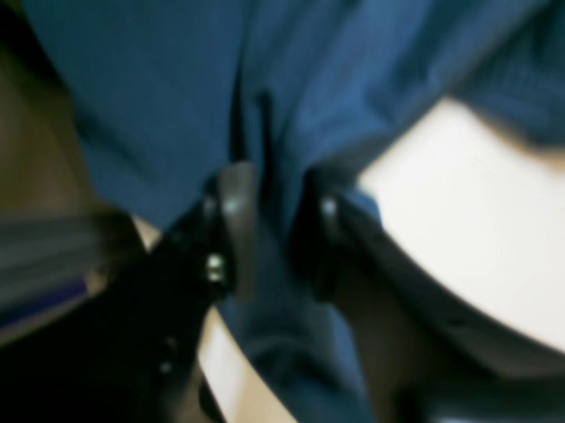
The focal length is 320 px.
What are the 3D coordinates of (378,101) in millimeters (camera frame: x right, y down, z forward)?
(41, -47, 140)

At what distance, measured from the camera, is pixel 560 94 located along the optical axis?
5.65 inches

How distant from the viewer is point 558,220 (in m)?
0.165

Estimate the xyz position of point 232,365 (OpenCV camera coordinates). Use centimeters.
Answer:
(-2.7, 8.5, 17.6)

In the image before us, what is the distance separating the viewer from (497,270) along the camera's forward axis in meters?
0.169

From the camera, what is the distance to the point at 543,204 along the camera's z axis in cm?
16.5

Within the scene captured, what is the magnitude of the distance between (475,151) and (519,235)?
0.049 meters

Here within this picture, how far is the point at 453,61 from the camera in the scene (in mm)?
136

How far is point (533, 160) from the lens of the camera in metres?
0.163

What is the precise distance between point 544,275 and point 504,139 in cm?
7.5

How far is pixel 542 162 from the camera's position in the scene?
6.42 inches

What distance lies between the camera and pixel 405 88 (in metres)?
0.140

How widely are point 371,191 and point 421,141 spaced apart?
0.112ft

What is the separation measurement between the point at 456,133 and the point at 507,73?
0.105 ft

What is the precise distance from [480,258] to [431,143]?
66mm

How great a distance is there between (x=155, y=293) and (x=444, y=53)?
0.144m

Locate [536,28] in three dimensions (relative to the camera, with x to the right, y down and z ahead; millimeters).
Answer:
(113, -82, 143)

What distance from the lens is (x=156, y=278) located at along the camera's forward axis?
0.069 m
